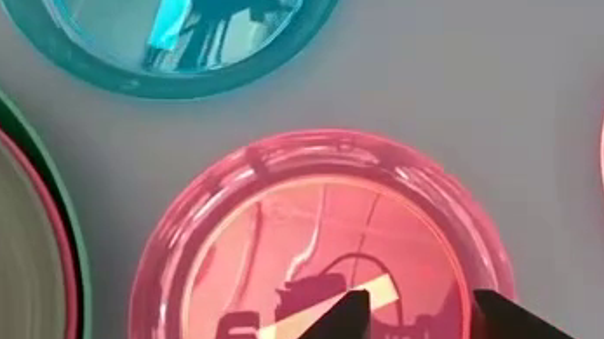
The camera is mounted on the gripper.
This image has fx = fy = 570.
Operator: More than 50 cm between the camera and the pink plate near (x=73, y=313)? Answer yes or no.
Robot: no
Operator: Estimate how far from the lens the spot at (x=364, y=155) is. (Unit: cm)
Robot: 23.6 cm
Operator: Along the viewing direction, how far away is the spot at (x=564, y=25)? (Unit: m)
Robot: 0.262 m
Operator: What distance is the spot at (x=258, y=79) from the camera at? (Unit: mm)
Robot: 252 mm
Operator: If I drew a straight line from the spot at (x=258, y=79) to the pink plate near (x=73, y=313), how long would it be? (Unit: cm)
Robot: 11.9 cm
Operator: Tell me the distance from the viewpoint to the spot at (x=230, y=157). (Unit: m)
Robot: 0.240 m
